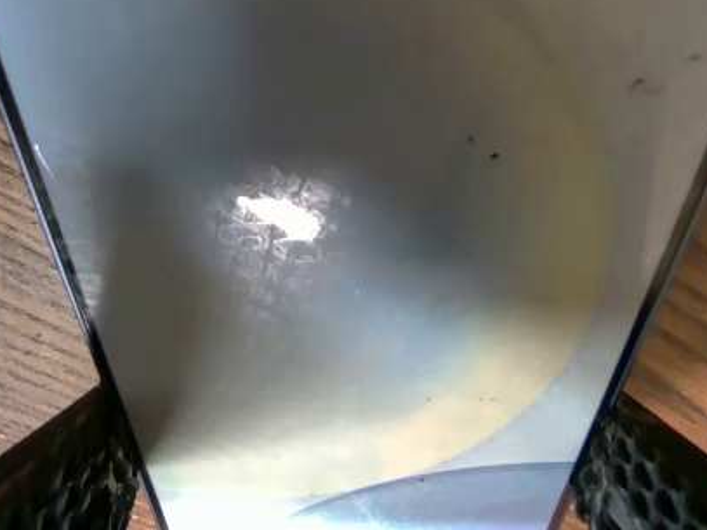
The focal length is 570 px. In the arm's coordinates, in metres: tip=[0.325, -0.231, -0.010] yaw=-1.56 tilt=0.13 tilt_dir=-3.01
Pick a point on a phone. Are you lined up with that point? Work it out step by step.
Phone: pixel (370, 112)
Going straight down, the gripper lands at: (364, 417)
Error right in the picture ≈ 0.001 m
Error up in the picture ≈ 0.057 m
Picture right, in the arm's axes = (cos(yaw), sin(yaw)) = (cos(-1.56), sin(-1.56)) = (0.011, -1.000)
Picture up, in the arm's axes = (-sin(yaw), cos(yaw)) = (1.000, 0.011)
Move = error right × picture right + error up × picture up = 0.001 × (0.011, -1.000) + 0.057 × (1.000, 0.011) = (0.057, 0.000) m
Goal = tip + move = (0.325, -0.231) + (0.057, 0.000) = (0.382, -0.231) m
Length of the move = √(0.057² + 0.000²) = 0.057 m
Lined up (within 0.02 m)? 0.057 ≥ 0.02, so no
